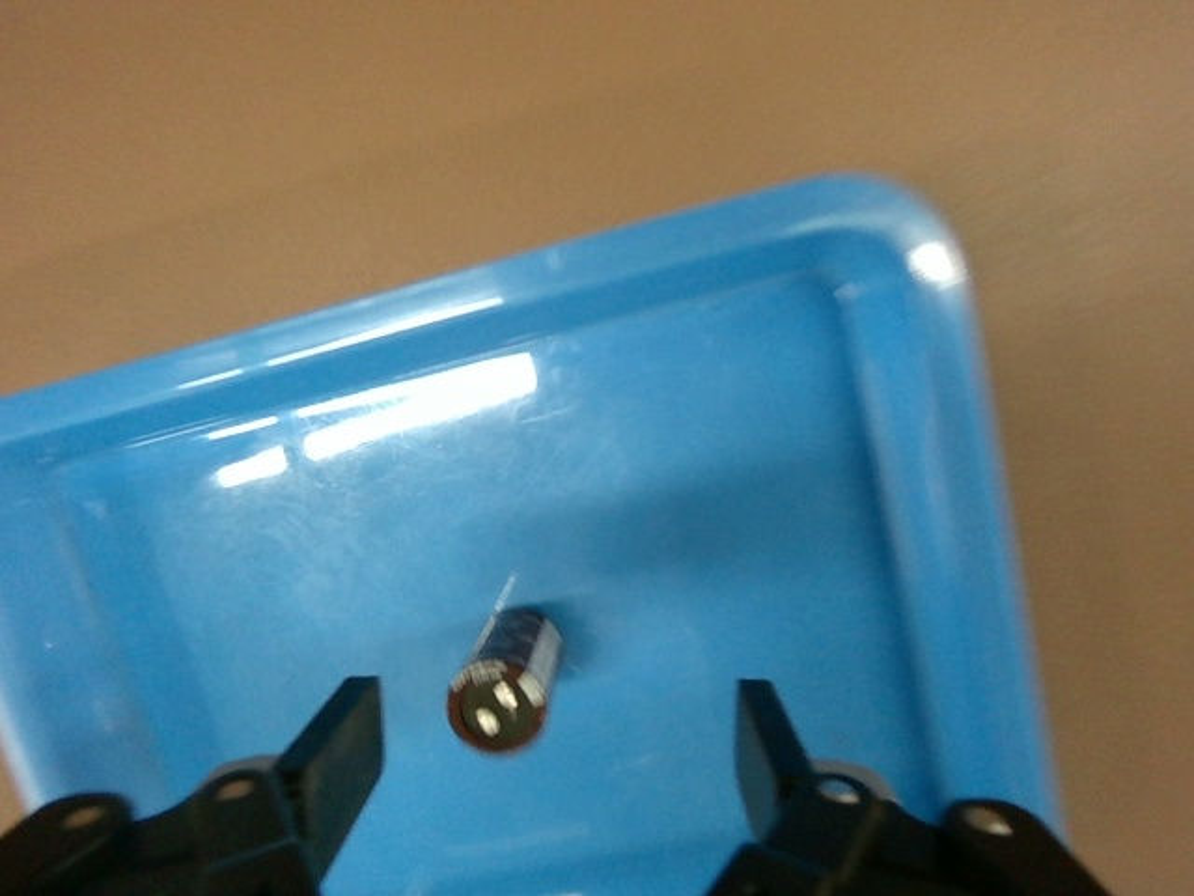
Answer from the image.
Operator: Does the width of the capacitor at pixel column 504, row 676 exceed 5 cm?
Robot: no
